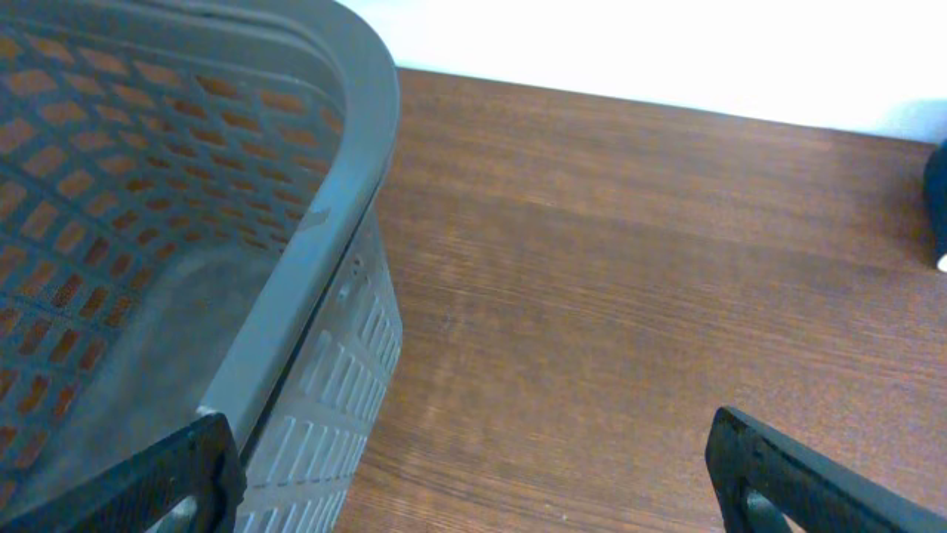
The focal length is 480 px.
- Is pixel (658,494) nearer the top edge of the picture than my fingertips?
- nope
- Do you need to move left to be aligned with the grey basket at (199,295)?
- yep
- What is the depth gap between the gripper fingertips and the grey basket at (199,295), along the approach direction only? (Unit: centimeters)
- 30.9 centimeters
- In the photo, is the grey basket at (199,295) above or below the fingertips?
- above
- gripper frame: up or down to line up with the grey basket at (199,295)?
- down
